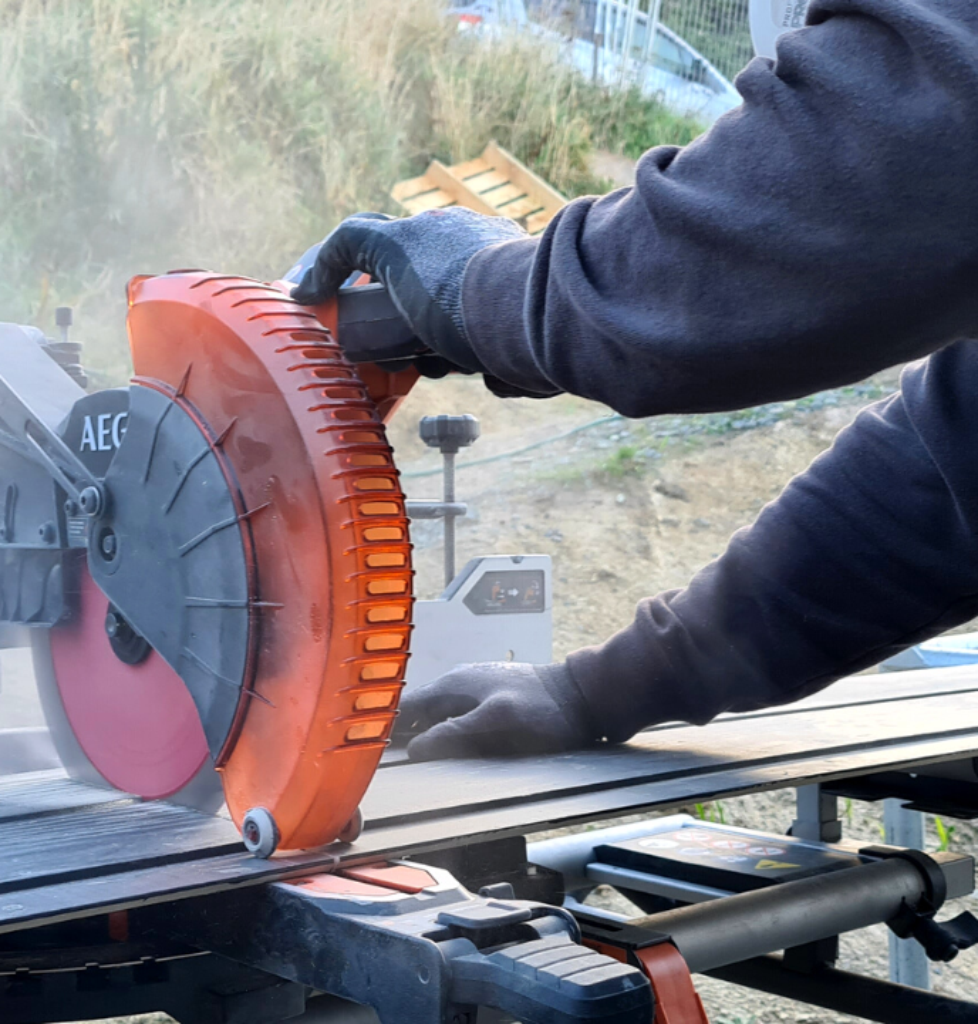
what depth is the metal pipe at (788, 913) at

About 147.9cm.

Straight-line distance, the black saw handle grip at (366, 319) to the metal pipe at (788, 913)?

About 57.5cm.

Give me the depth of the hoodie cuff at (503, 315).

About 113.5cm.

